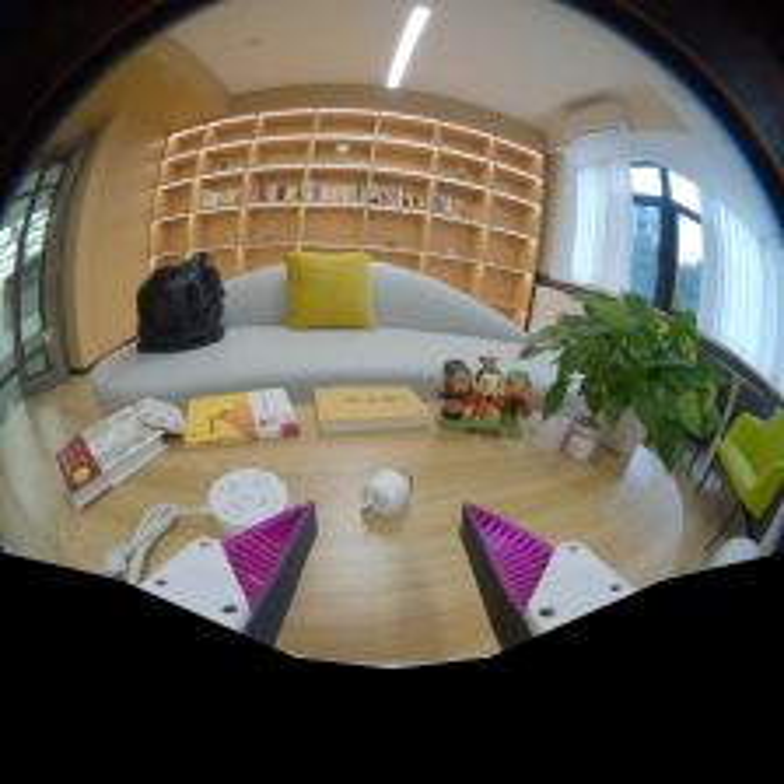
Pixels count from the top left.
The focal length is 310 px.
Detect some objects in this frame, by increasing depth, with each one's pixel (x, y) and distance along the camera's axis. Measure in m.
- round white power strip: [243, 498], 0.305 m
- white power adapter: [246, 498], 0.305 m
- white power adapter: [386, 491], 0.336 m
- yellow book: [229, 418], 0.470 m
- small white jar: [582, 432], 0.475 m
- colorful figurine: [456, 386], 0.537 m
- colorful figurine: [519, 400], 0.543 m
- tan book: [369, 407], 0.553 m
- colorful figurine: [488, 400], 0.558 m
- black backpack: [176, 306], 0.807 m
- yellow pillow: [323, 288], 1.256 m
- gray sofa: [425, 323], 1.473 m

